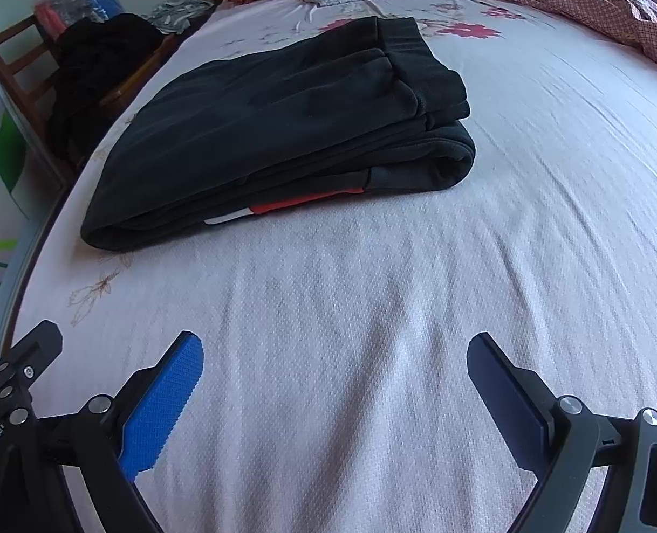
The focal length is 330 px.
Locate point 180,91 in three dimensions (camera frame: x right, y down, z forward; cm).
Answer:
(-14.7, -16.9, 27.3)

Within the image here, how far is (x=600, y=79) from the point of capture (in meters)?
0.29

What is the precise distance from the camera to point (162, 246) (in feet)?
0.72

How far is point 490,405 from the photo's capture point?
90 millimetres

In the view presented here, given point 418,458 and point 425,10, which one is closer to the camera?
point 418,458

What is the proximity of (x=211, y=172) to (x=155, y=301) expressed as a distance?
0.09m

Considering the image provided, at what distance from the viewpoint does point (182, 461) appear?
13.2cm

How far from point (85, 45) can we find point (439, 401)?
1160 millimetres

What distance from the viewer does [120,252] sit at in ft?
0.74

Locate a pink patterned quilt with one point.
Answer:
(633, 8)

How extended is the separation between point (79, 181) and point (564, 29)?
889mm

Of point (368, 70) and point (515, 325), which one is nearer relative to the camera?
point (515, 325)

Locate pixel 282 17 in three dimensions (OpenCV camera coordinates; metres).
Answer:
(-0.117, -0.609, 0.652)

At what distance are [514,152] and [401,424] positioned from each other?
0.21 metres

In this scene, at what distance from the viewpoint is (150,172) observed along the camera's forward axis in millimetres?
196

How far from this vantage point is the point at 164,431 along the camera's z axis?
0.08 m

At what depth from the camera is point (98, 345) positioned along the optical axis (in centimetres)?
17.7

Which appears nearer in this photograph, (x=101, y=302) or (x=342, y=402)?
(x=342, y=402)
